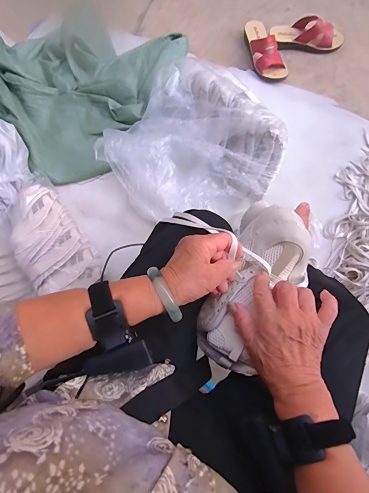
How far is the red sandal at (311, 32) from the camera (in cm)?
96.0
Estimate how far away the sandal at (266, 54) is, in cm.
95.6
